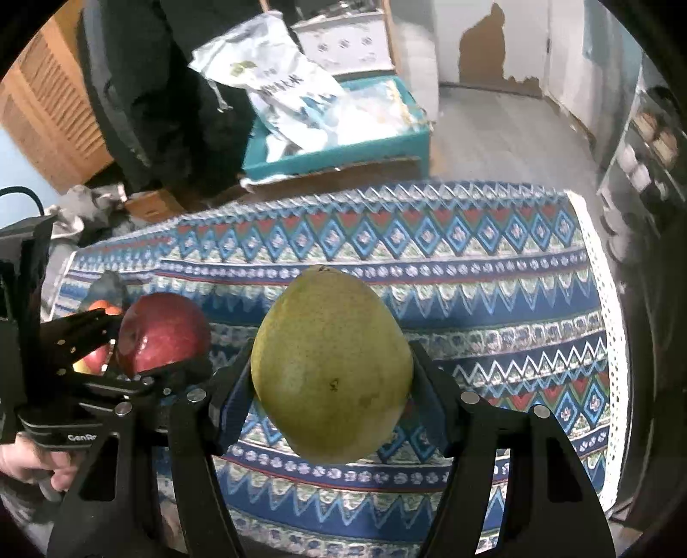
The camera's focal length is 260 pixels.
(1) Tell me the distance from the viewpoint to the green pear @ x=331, y=365. Reply in plain English.
Solution: Estimated at 7.7 cm.
(2) Is the apple @ x=164, y=331 at less than 5.7 cm from the camera? True or false?
Solution: false
(3) Is the point at x=339, y=404 or the point at x=431, y=279 the nearer one? Reply in plain English.
Solution: The point at x=339, y=404 is in front.
(4) Find the depth of the point at x=425, y=245. Reply in plain English.
Solution: I'd say 27.8 cm.
(5) What's the range from the camera to the point at x=480, y=229? Reply in plain English.
Solution: It's 26.3 cm away.
(6) In this picture, how far from the camera is the point at x=199, y=264? Reply in plain English.
Solution: 33.4 cm, roughly.
(7) Which of the two, the point at x=481, y=132 or the point at x=484, y=320, is further from the camera? Reply in plain English.
Solution: The farther one is the point at x=481, y=132.
(8) How far do you reckon the green pear @ x=331, y=365 is from the apple @ x=164, y=331? Reply in plain English.
Solution: Close to 12.5 cm.
